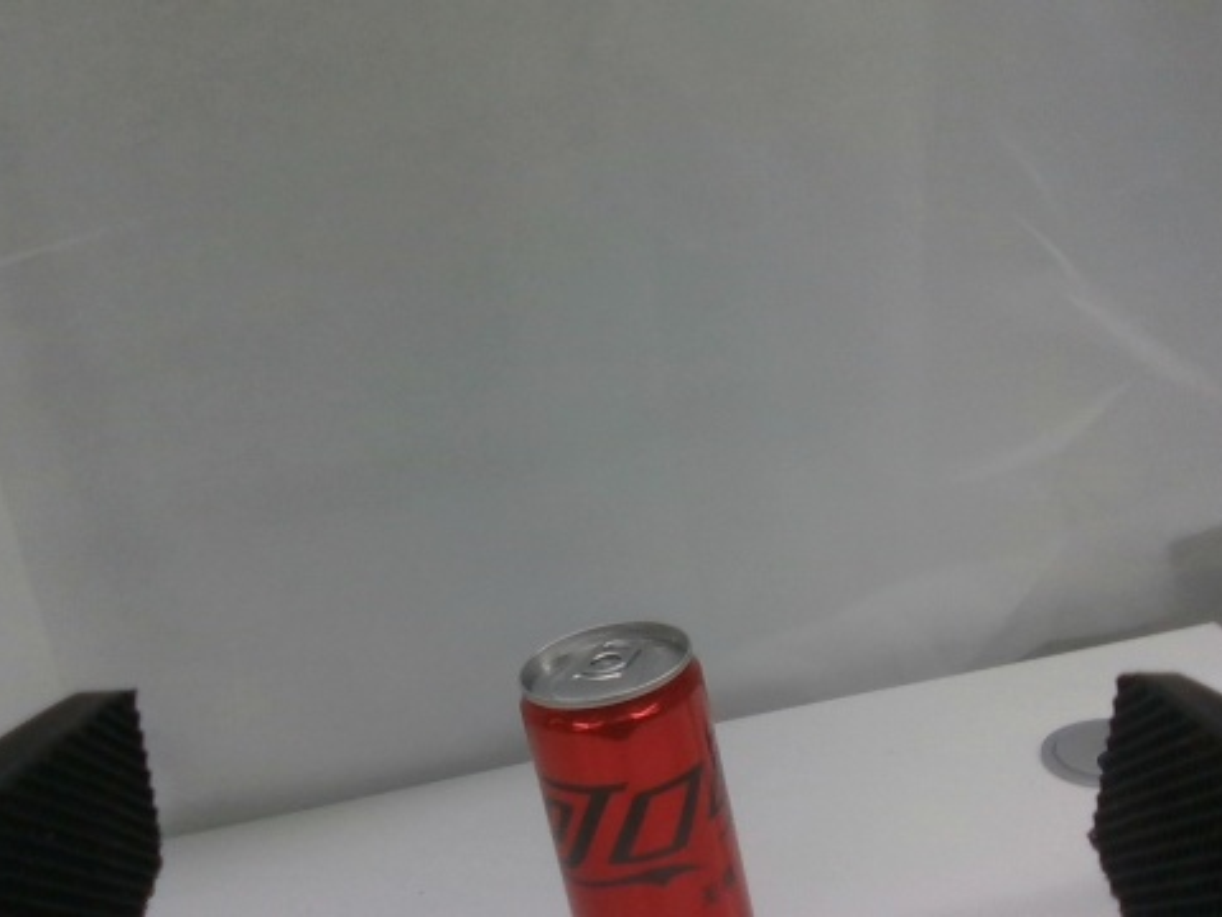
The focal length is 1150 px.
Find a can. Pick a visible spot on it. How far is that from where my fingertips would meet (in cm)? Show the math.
Where the fingertips would meet: pixel (643, 775), depth ≈ 11.9 cm
Can: pixel (630, 762), depth ≈ 30.3 cm
Ahead = object depth − fingertip depth = 30.3 − 11.9 = 18.4 cm
Right of the fingertips ≈ 0.8 cm
Down from the fingertips ≈ 4.6 cm
Distance = √(ahead² + right² + down²) = √(18.4² + 0.8² + 4.6²) = 19.0 cm
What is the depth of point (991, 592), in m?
0.621
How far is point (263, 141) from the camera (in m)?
0.533
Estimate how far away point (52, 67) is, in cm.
51.9
